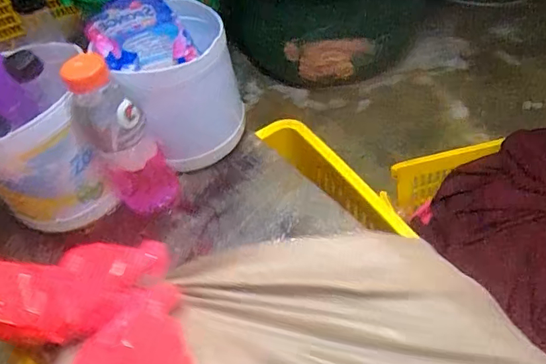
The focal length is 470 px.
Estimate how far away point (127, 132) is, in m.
0.482
